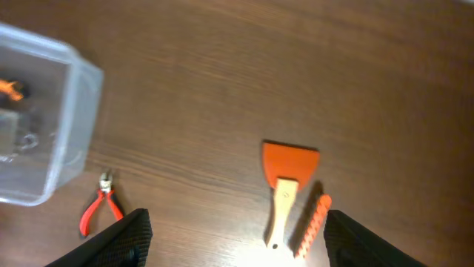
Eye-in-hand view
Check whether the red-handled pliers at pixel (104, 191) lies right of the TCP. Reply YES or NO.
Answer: NO.
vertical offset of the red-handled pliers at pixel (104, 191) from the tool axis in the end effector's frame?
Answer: Move the gripper 16.1 centimeters down.
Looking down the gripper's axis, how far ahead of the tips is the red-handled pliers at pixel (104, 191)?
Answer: Estimated 21.9 centimeters.
